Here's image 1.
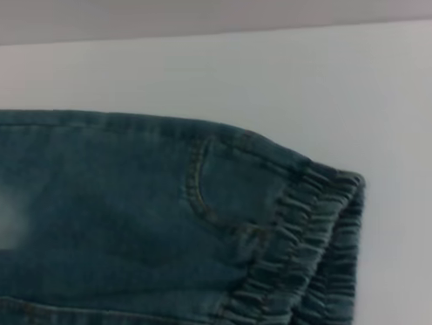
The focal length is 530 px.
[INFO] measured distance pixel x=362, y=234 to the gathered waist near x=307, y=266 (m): 0.050
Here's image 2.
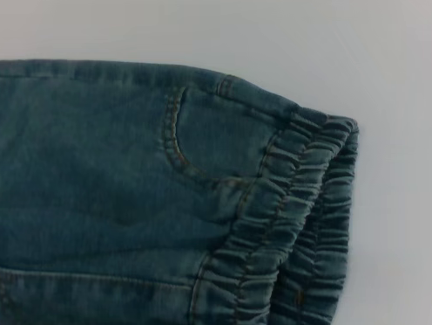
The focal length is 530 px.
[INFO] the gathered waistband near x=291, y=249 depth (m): 0.291
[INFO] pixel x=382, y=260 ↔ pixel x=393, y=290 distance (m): 0.018
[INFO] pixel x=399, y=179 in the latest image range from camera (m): 0.314
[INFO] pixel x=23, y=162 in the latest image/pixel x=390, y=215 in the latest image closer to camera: pixel x=390, y=215 in the latest image
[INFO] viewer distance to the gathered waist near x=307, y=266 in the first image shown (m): 0.328
